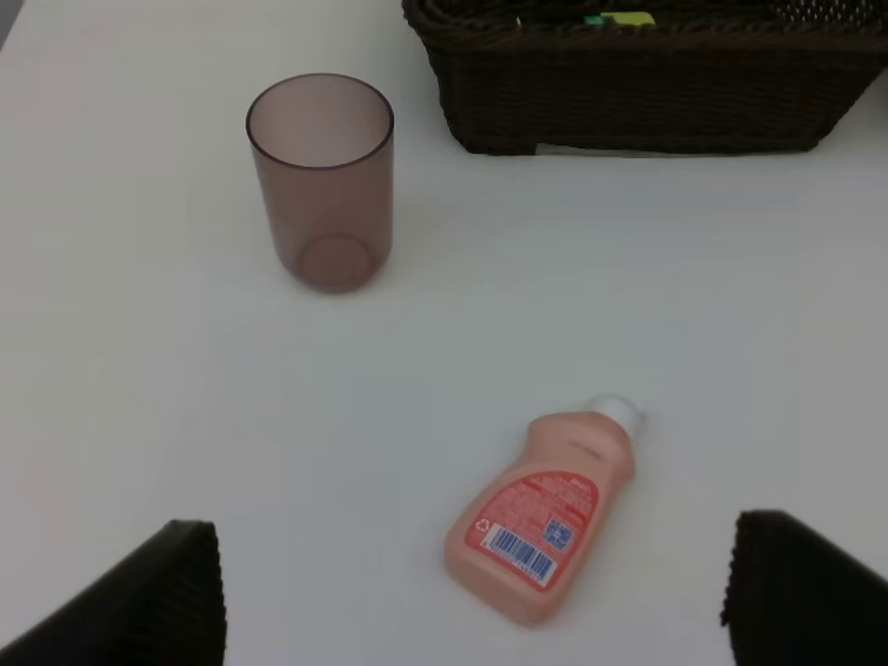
Where is the cup left-right relative to the gripper fingers, and how far? Reply in plain English.
Maybe 61 millimeters to the left.
what sideways move puts the gripper in line with the pink bottle? Reply in plain English.
Just about 39 millimeters to the right.
How far should I advance the hand so its fingertips are level with the pink bottle? Reply in plain English.
The pink bottle is 202 millimeters ahead.
By how much should the gripper move forward to bring its tips level with the cup? Reply in plain English.
About 279 millimeters.
